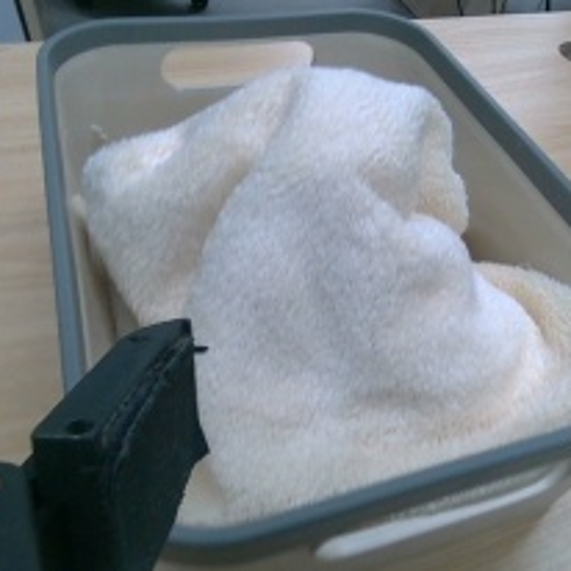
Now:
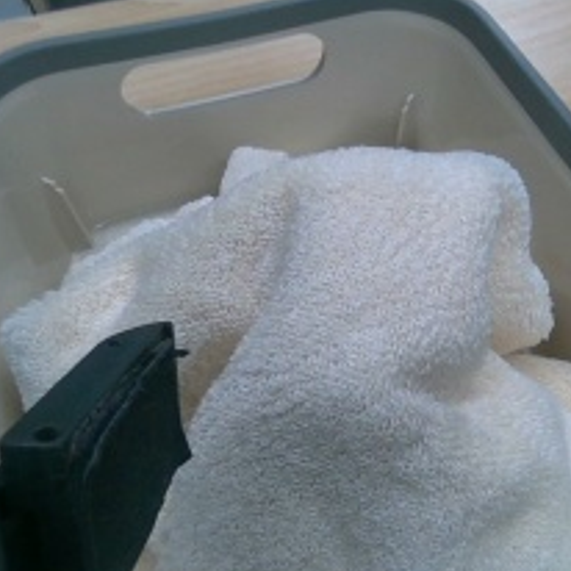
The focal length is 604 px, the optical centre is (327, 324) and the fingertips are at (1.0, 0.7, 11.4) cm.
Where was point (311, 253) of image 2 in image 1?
[308, 104]
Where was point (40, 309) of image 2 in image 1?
[118, 146]
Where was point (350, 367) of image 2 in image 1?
[328, 162]
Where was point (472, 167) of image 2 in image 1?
[411, 89]
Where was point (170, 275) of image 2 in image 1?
[211, 127]
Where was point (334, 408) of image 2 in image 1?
[316, 189]
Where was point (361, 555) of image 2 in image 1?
[328, 303]
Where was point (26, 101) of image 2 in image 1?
[93, 61]
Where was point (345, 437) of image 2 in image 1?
[322, 209]
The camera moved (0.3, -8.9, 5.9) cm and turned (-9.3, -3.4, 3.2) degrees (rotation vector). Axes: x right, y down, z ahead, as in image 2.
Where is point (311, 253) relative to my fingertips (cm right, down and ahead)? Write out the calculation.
Match in image 1: (308, 104)
Lens distortion: small
Without the rotation = (308, 104) rotated by (9.3, 3.4, -3.2) degrees = (328, -14)
Disparity in y = -14 - 253 = -267 px
Pixels from centre = -14 - 324 = -338 px
Depth = (focal length * move down - pixels from centre * move ahead) / disparity = (604 * (-8.9) - (-338) * 5.9) / (-267) = (-5375.6 - (-1994.2)) / (-267) = -3381.4 / (-267) = 12.7 cm
Right of the camera = (x - centre x) * depth / focal length = (311 - 327) * 12.7 / 604 = -0.3 cm
Down from the camera = (y - centre y) * depth / focal length = (253 - 324) * 12.7 / 604 = -1.5 cm
Offset = (right, down, depth) - fingertips = (-0.3, -1.5, 12.7) - (1.0, 0.7, 11.4) = (-1.3, -2.2, 1.3) cm
Between the fingers? no
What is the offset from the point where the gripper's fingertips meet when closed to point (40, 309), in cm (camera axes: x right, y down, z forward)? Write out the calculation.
Match in image 1: (118, 146)
Lens distortion: small
Without the rotation = (118, 146) rotated by (9.3, 3.4, -3.2) degrees = (133, 50)
Disparity in y = 50 - 309 = -259 px
Pixels from centre = 50 - 324 = -274 px
Depth = (focal length * move down - pixels from centre * move ahead) / disparity = (604 * (-8.9) - (-274) * 5.9) / (-259) = (-5375.6 - (-1616.6)) / (-259) = -3759 / (-259) = 14.5 cm
Right of the camera = (x - centre x) * depth / focal length = (40 - 327) * 14.5 / 604 = -6.9 cm
Down from the camera = (y - centre y) * depth / focal length = (309 - 324) * 14.5 / 604 = -0.4 cm
Offset = (right, down, depth) - fingertips = (-6.9, -0.4, 14.5) - (1.0, 0.7, 11.4) = (-7.9, -1.1, 3.1) cm
Between the fingers? no
